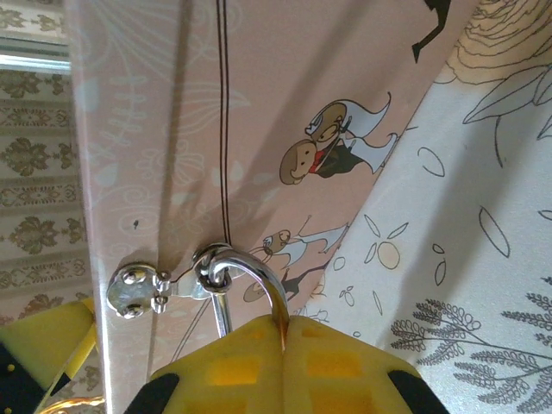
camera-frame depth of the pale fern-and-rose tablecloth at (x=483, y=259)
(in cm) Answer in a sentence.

That's 8.5 cm.

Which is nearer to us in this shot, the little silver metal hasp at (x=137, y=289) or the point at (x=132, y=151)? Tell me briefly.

Looks like the point at (x=132, y=151).

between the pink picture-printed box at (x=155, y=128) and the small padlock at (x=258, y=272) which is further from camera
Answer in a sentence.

The small padlock sits farther back.

